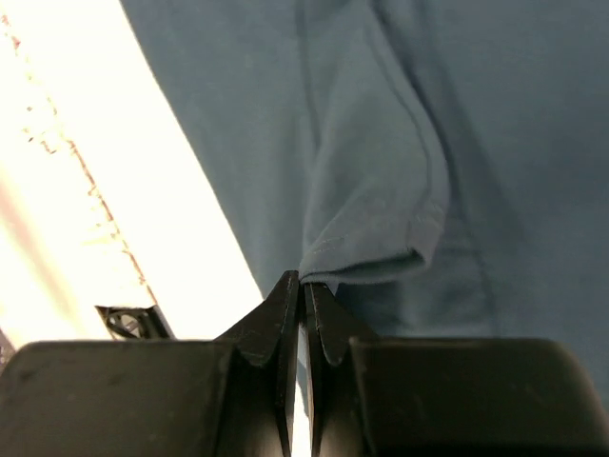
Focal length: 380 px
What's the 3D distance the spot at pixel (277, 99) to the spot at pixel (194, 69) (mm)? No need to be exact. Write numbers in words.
fifty-four millimetres
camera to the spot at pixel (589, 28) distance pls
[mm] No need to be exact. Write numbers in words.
one hundred nineteen millimetres
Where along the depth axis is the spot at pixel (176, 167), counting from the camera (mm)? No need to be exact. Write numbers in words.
two hundred fifty-seven millimetres
